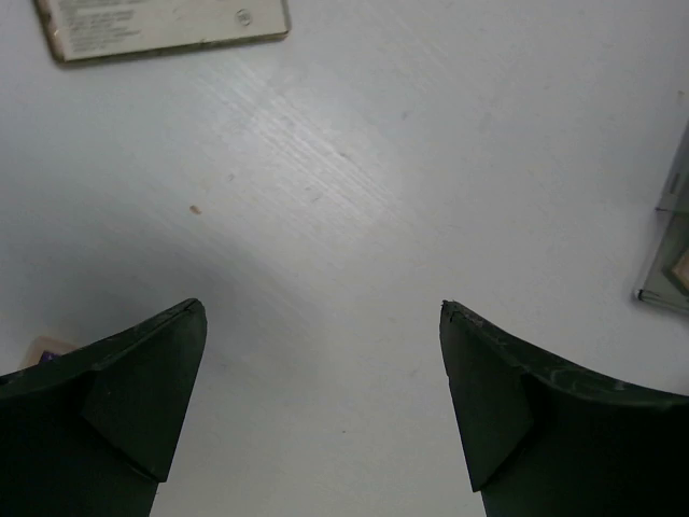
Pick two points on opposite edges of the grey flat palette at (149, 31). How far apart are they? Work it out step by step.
Physical size ≈ 12.7 cm
Endpoints: (45, 31), (287, 31)
Size in the image = 287 − 45 = 242 px
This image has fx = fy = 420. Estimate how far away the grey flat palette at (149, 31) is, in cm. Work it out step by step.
Distance from the camera = focal length × physical size ÷ size in the image = 420 × 12.7 ÷ 242 = 22.0 cm
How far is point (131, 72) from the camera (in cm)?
23.8
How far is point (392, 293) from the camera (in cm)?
31.1
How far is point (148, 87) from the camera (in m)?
0.24
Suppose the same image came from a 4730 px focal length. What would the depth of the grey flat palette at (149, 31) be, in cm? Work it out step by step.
Distance from the camera = focal length × physical size ÷ size in the image = 4730 × 12.7 ÷ 242 = 248.2 cm
